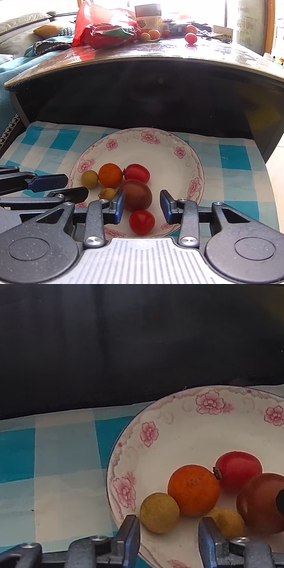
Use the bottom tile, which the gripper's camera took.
Could a parallel gripper set to 1 cm close around the yellow-green longan near (160, 512)? Yes or no?
no

Report the depth value at the yellow-green longan near (160, 512). Reply in plain English.
About 19.3 cm from the camera.

